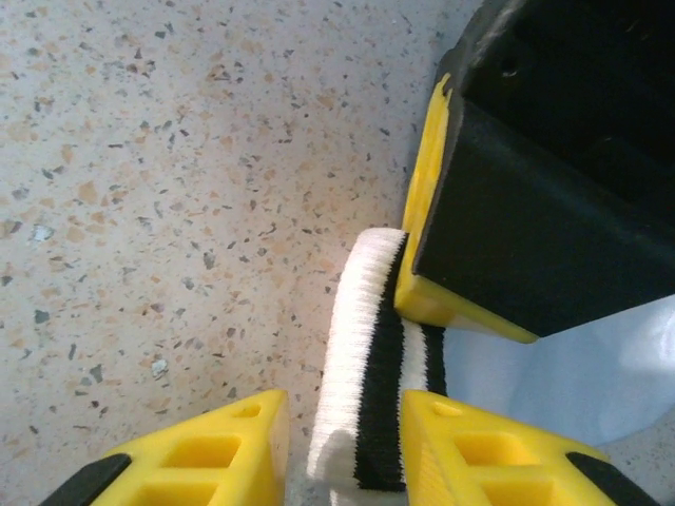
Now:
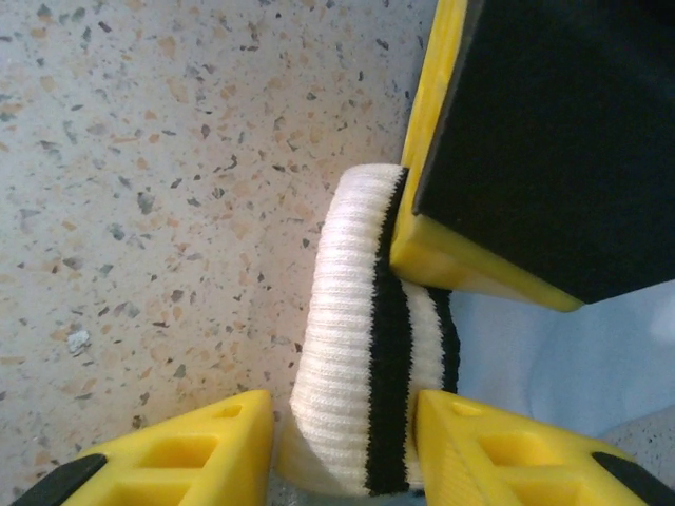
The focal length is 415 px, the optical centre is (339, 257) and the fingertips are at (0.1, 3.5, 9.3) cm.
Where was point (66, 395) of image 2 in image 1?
[149, 410]
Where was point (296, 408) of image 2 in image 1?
[317, 420]
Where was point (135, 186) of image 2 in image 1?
[202, 248]
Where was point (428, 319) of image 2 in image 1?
[419, 347]
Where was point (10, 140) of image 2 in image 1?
[118, 217]
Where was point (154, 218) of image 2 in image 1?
[215, 272]
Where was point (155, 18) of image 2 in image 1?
[218, 124]
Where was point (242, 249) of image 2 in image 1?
[279, 295]
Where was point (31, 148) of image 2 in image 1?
[131, 222]
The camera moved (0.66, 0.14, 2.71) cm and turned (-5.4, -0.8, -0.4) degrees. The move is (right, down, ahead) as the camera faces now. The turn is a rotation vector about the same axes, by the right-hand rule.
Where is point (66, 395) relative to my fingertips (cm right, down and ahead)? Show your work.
Same point in image 1: (149, 410)
Lens distortion: small
Without the rotation = (149, 410) rotated by (5.4, 0.8, 0.4) degrees = (160, 365)
Parallax in x = 160 - 66 = 94 px
Pixels from centre = 160 - 339 = -179 px
Depth = (focal length · move right - pixels from centre · move ahead) / parallax = (415 · 0.66 - (-179) · 2.71) / 94 = (273.9 - (-485.09)) / 94 = 758.99 / 94 = 8.1 cm
Right of the camera = (x - centre x) · depth / focal length = (66 - 339) · 8.1 / 415 = -5.3 cm
Down from the camera = (y - centre y) · depth / focal length = (395 - 257) · 8.1 / 415 = 2.7 cm
Offset = (right, down, depth) - fingertips = (-5.3, 2.7, 8.1) - (0.1, 3.5, 9.3) = (-5.4, -0.8, -1.2) cm
Between the fingers? no
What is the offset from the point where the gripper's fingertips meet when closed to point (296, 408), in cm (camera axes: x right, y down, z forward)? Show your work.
Same point in image 1: (317, 420)
Lens distortion: small
Without the rotation = (317, 420) rotated by (5.4, 0.8, 0.4) degrees = (322, 376)
Parallax in y = 376 - 408 = -32 px
Pixels from centre = 376 - 257 = 119 px
Depth = (focal length · move down - pixels from centre · move ahead) / parallax = (415 · 0.14 - 119 · 2.71) / (-32) = (58.1 - 322.49) / (-32) = -264.39 / (-32) = 8.3 cm
Right of the camera = (x - centre x) · depth / focal length = (296 - 339) · 8.3 / 415 = -0.9 cm
Down from the camera = (y - centre y) · depth / focal length = (408 - 257) · 8.3 / 415 = 3.0 cm
Offset = (right, down, depth) - fingertips = (-0.9, 3.0, 8.3) - (0.1, 3.5, 9.3) = (-1.0, -0.5, -1.0) cm
Between the fingers? yes
